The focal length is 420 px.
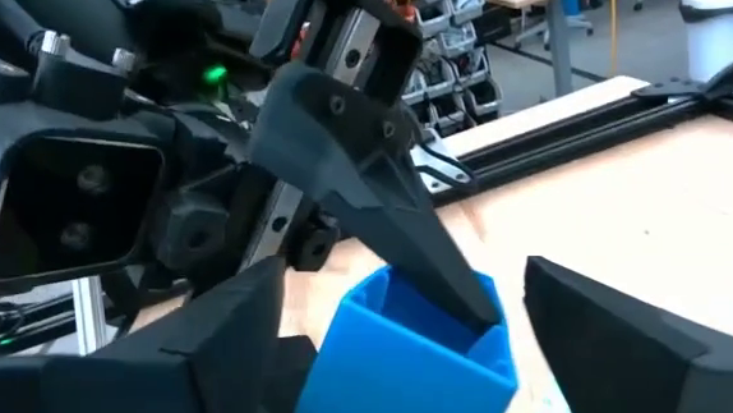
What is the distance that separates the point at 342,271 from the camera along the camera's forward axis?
0.44 m

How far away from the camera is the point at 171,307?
0.49 metres

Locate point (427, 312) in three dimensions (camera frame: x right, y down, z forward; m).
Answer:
(0.015, 0.027, 0.104)

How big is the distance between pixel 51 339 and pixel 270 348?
0.59m

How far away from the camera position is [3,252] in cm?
10.4

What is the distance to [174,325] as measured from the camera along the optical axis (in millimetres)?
68

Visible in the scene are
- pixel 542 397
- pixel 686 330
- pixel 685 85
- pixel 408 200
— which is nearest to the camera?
pixel 686 330

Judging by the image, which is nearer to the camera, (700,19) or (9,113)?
(9,113)

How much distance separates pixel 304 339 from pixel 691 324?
0.423 feet

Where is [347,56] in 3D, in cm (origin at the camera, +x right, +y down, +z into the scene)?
(-0.6, -4.8, 13.1)

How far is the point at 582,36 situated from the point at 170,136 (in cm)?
395.5

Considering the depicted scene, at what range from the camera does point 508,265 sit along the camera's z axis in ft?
1.21

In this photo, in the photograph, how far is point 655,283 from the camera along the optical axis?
1.003ft

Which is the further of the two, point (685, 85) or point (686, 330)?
point (685, 85)

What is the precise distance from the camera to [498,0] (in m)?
1.95

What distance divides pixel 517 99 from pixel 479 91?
87.3cm

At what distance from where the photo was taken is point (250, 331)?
86mm

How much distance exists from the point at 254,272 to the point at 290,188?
52 millimetres

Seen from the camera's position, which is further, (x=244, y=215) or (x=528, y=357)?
(x=528, y=357)

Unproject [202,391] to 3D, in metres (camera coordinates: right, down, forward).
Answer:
(-0.027, 0.030, 0.066)

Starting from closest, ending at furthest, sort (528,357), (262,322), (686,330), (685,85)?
(686,330), (262,322), (528,357), (685,85)

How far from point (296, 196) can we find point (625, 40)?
11.954 feet

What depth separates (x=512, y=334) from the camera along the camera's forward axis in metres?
0.31
